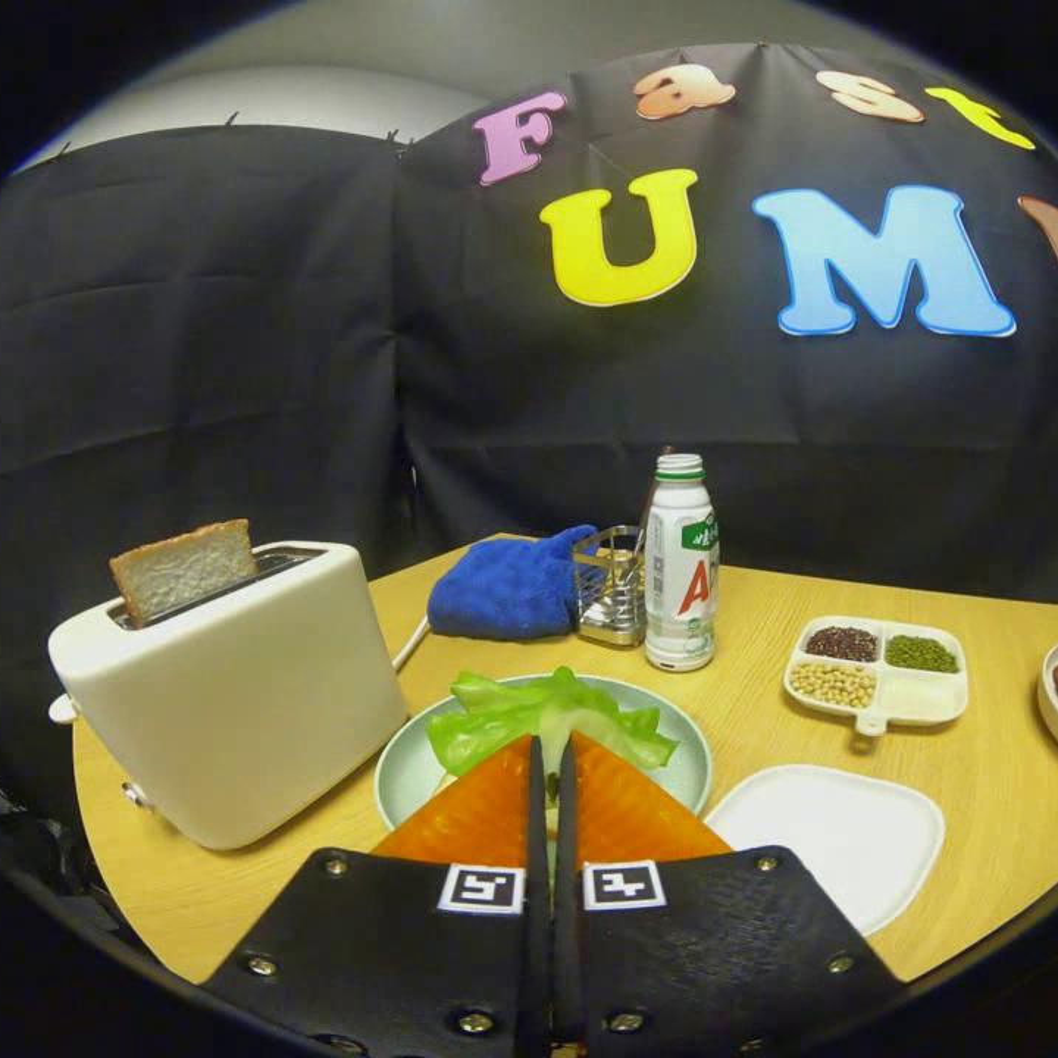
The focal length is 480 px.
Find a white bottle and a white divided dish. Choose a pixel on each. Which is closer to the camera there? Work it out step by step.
White bottle: pixel (681, 566), depth ≈ 37.2 cm
White divided dish: pixel (877, 669), depth ≈ 31.7 cm
Compare the depths: 31.7 < 37.2
Closer to the camera: white divided dish
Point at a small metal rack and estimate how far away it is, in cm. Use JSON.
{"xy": [612, 587], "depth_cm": 46.8}
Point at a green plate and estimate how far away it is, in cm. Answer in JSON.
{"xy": [681, 764], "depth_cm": 27.5}
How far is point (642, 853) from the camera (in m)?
0.076
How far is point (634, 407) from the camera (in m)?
0.747
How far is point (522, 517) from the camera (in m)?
0.971
